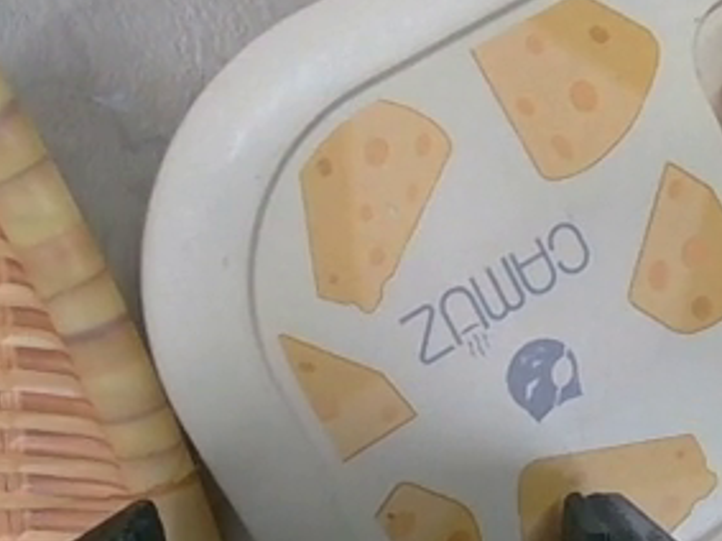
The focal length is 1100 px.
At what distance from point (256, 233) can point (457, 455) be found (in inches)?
1.56

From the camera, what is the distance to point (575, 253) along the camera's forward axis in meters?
0.149

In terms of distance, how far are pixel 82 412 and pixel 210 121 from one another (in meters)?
0.049

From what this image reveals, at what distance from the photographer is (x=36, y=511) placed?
16.2 cm

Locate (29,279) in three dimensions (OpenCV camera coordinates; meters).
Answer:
(-0.043, 0.001, 0.148)

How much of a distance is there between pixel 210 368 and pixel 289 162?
1.09 inches

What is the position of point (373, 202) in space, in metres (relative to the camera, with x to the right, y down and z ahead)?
(0.002, -0.008, 0.142)

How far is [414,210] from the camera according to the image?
143mm

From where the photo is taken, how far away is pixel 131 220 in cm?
18.3

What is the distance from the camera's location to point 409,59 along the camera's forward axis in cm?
14.2

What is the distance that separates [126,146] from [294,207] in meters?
0.054

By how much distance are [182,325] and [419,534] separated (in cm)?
4.2

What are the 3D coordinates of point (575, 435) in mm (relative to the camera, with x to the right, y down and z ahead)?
(30, 23, 149)

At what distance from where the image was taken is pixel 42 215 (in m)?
0.144

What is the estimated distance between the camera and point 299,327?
0.140 meters

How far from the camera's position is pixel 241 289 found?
0.138 metres

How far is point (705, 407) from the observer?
15.4 cm
